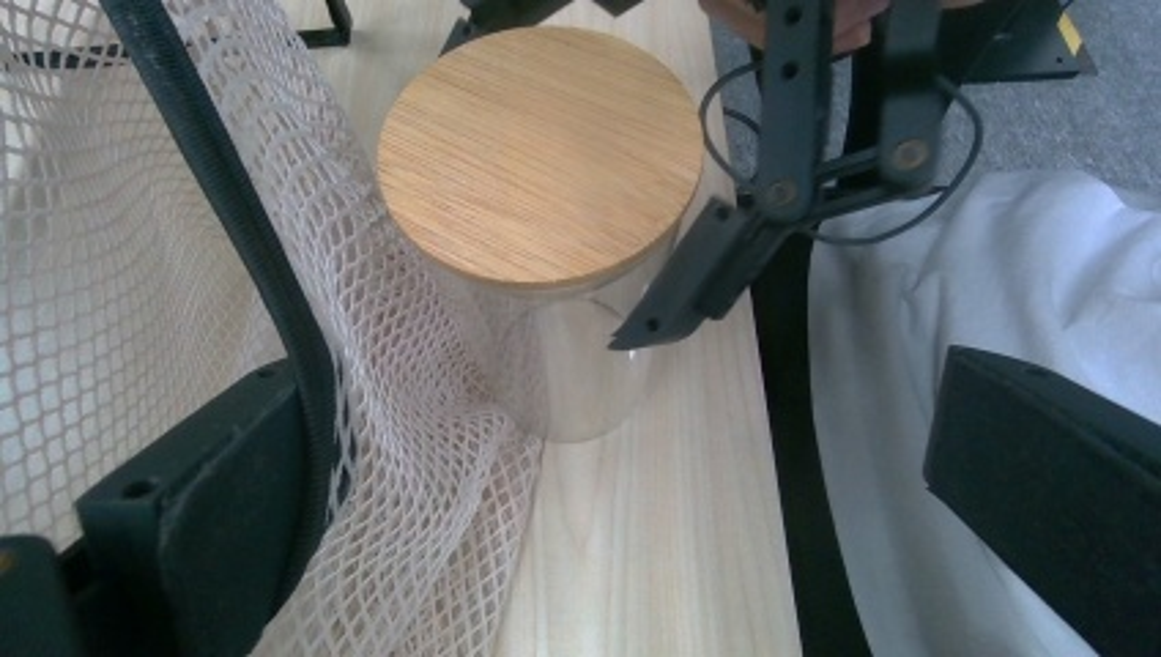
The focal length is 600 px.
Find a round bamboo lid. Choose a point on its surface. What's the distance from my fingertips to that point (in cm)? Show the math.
Where the fingertips would meet: at (631, 368), depth ≈ 11.4 cm
Round bamboo lid: at (543, 135), depth ≈ 12.5 cm
Ahead = object depth − fingertip depth = 12.5 − 11.4 = 1.1 cm
Right of the fingertips ≈ -1.7 cm
Down from the fingertips ≈ -4.8 cm
Total distance = √(ahead² + right² + down²) = √(1.1² + (-1.7)² + (-4.8)²) = 5.2 cm
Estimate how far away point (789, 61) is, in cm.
11.7
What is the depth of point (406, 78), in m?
0.314
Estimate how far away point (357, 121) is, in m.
0.303
